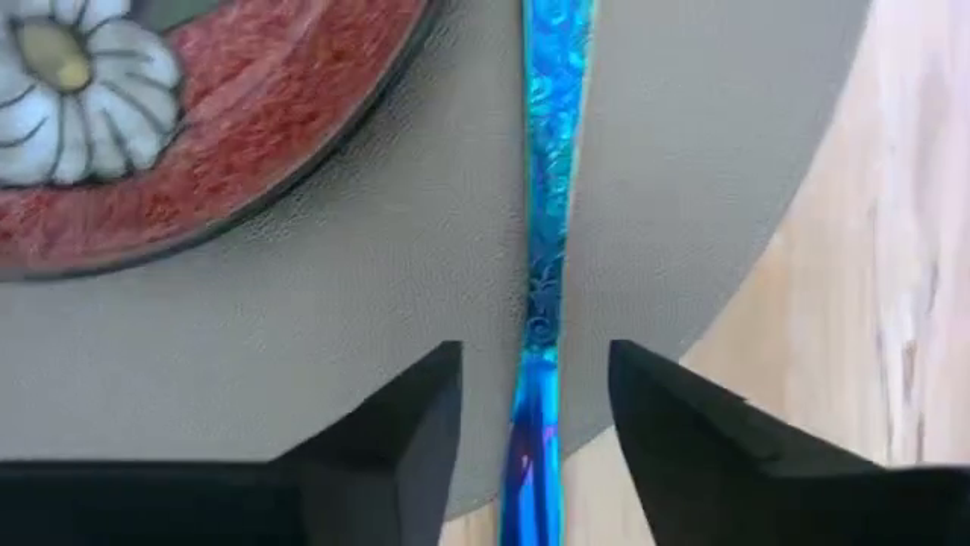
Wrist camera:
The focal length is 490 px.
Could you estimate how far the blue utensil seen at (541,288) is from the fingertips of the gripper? My estimate: 3.0 cm.
